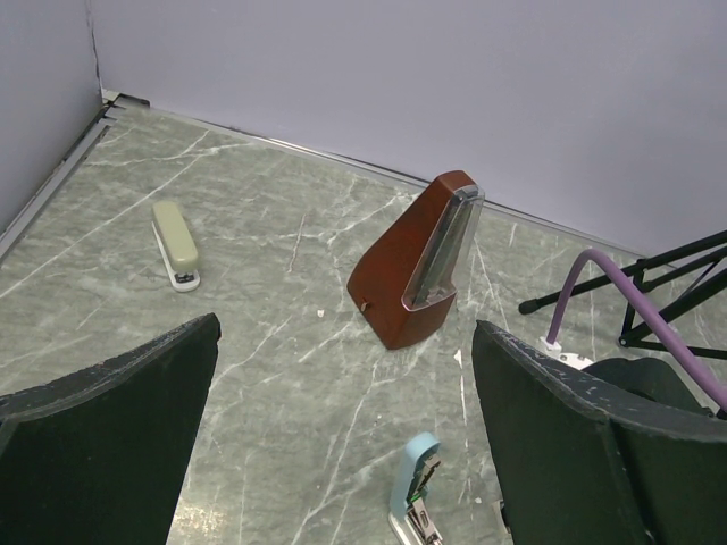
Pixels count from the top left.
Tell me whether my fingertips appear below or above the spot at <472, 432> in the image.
The fingertips appear above the spot at <472, 432> in the image.
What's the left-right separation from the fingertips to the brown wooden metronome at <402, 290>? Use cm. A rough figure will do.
I'd say 5 cm to the right.
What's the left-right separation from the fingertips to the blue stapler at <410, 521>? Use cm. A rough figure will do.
I'd say 5 cm to the right.
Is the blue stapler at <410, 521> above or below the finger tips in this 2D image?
In the 2D image, the blue stapler at <410, 521> is below the finger tips.
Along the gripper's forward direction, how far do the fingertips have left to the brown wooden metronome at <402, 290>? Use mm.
I'd say 209 mm.
